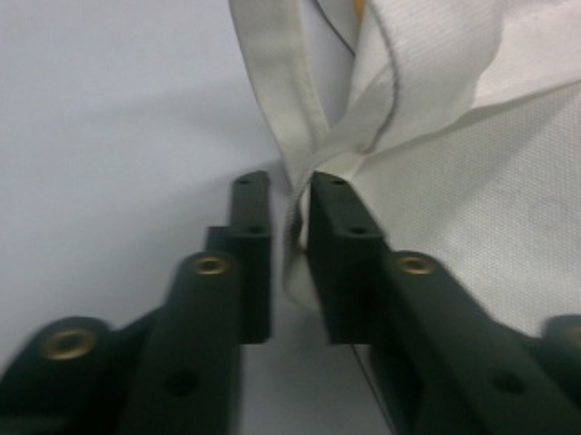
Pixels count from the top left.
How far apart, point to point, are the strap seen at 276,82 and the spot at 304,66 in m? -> 0.010 m
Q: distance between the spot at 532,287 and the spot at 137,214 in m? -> 0.142 m
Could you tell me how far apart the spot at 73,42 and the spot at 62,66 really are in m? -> 0.018 m
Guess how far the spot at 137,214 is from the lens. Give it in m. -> 0.148 m
